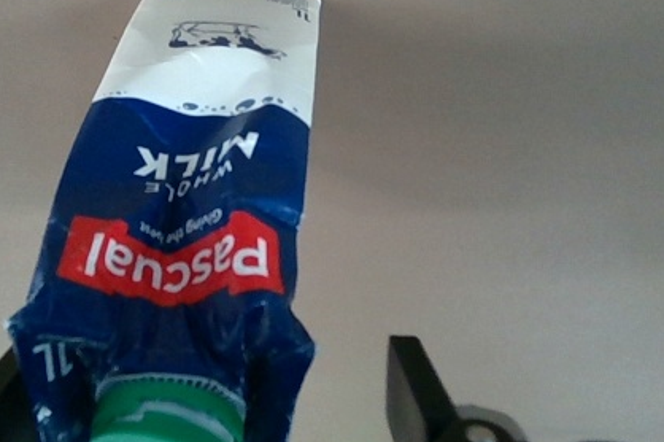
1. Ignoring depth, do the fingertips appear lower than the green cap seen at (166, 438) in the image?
No.
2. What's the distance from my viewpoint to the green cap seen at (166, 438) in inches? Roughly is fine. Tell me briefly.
Its depth is about 4 inches.
